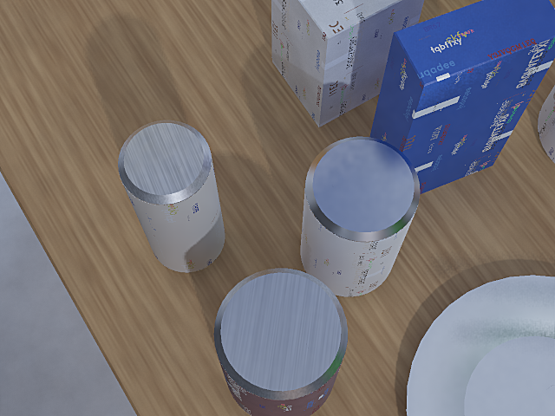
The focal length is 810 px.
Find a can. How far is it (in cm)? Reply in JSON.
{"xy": [356, 213], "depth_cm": 45.7}
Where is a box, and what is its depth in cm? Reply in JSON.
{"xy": [463, 85], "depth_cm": 44.8}
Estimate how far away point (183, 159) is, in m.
0.456
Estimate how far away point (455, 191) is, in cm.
59.4
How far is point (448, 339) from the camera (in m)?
0.541
